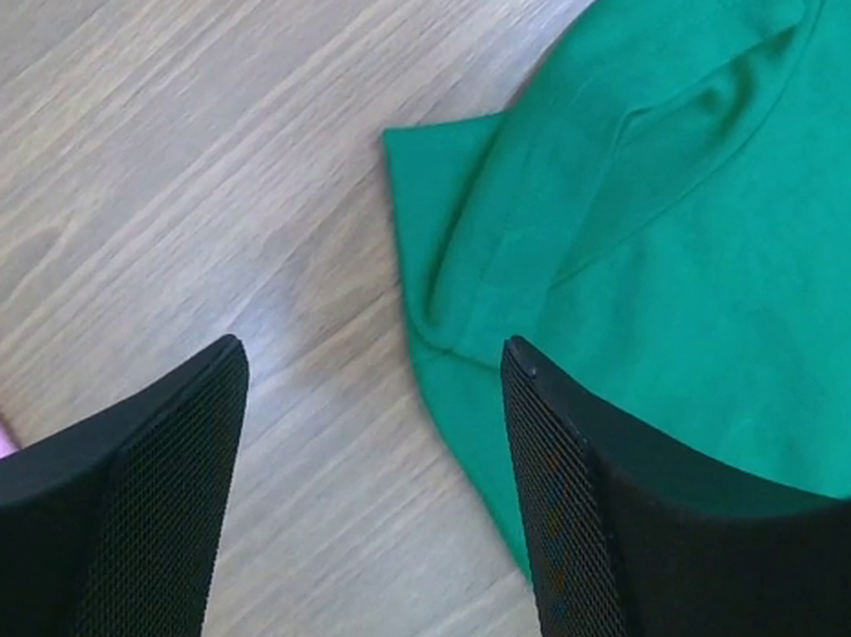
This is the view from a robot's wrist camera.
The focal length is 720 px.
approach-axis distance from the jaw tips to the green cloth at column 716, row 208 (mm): 77
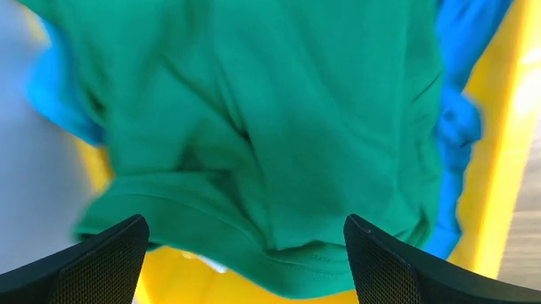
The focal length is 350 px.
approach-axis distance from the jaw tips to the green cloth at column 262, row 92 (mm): 54
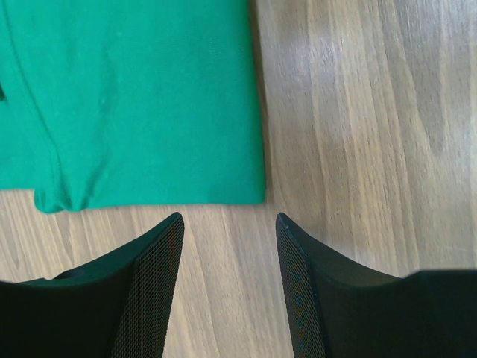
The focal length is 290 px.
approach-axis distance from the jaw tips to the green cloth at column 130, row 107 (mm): 78
